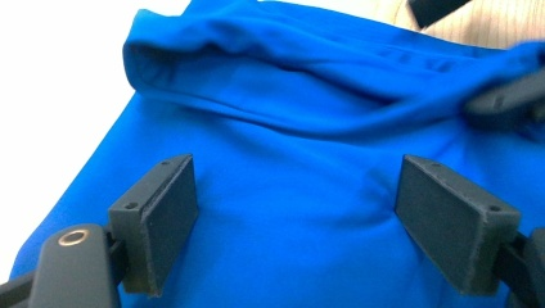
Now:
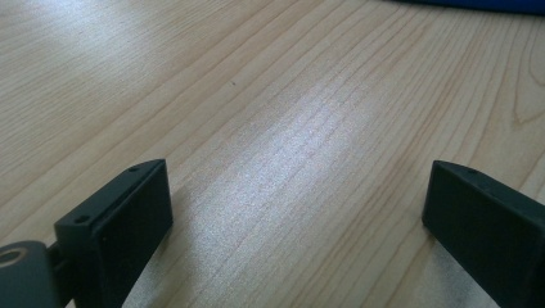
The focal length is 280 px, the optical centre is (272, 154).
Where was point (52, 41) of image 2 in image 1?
out of view
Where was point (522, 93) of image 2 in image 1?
out of view
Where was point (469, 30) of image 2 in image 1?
out of view
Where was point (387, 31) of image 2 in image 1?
out of view
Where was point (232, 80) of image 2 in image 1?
out of view
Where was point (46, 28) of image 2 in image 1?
out of view
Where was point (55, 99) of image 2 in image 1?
out of view
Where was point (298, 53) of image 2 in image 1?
out of view
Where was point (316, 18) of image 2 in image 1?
out of view
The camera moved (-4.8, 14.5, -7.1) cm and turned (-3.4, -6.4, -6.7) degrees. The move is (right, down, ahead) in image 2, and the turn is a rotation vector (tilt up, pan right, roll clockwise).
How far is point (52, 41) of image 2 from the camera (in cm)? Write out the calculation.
In image 1: out of view, so can't triangulate
Depth ≈ 14.1 cm
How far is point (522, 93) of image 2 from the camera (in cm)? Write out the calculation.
In image 1: out of view, so can't triangulate
Depth ≈ 12.5 cm
